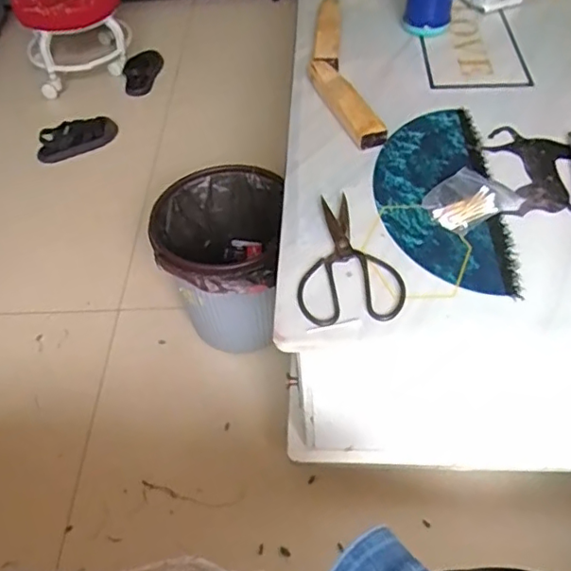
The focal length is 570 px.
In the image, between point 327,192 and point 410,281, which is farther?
point 327,192

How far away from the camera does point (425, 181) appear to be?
2.527 feet

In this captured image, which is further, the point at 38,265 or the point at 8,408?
the point at 38,265

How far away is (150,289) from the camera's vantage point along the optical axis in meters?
1.164

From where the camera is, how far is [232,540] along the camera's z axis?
85.7 cm

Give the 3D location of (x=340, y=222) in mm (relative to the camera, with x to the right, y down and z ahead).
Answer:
(68, -77, 704)

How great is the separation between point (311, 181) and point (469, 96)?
325 millimetres

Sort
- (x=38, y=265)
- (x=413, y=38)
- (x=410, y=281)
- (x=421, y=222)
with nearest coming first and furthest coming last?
(x=410, y=281) → (x=421, y=222) → (x=413, y=38) → (x=38, y=265)

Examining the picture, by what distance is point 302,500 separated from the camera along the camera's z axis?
881 millimetres

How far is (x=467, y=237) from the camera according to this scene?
0.683 m

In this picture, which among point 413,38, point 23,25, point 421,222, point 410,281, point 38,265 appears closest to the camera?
point 410,281

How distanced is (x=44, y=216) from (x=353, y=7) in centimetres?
90.2

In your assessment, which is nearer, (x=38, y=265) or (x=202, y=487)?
(x=202, y=487)

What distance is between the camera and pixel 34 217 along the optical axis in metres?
1.454

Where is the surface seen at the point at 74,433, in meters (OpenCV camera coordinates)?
(-0.381, 0.267, 1.033)

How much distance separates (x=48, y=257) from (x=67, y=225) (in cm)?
9.4

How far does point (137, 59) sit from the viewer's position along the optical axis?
1695mm

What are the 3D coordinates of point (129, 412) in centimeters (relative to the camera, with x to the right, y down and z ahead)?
(-28.0, 22.7, 102.5)

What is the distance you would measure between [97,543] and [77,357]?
0.375 meters

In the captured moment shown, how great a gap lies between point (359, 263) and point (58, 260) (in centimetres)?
102.1

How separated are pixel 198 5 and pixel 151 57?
398mm

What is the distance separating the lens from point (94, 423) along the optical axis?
1024mm

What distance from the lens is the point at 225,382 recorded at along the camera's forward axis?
103.6 centimetres
